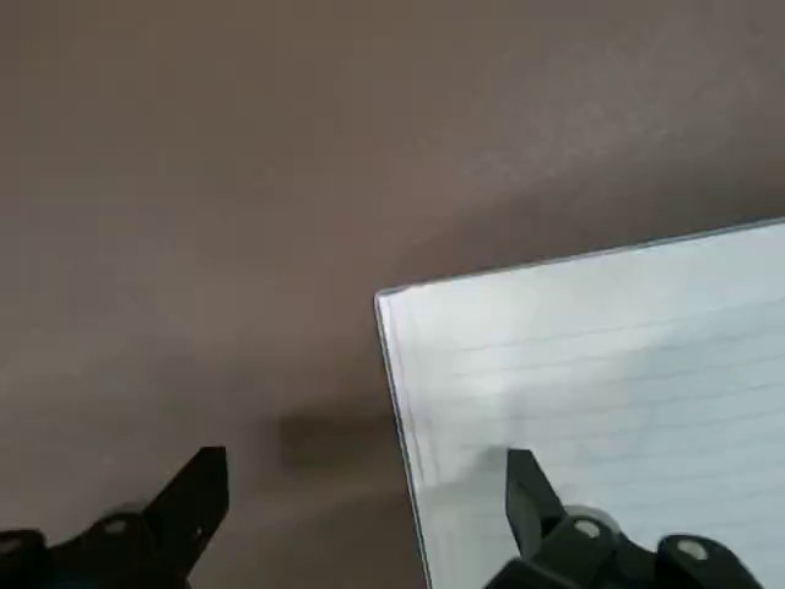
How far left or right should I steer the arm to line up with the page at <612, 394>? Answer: Around 7.9 centimeters right.
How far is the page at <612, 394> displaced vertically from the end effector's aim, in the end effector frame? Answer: Shift 2.1 centimeters up to line up.
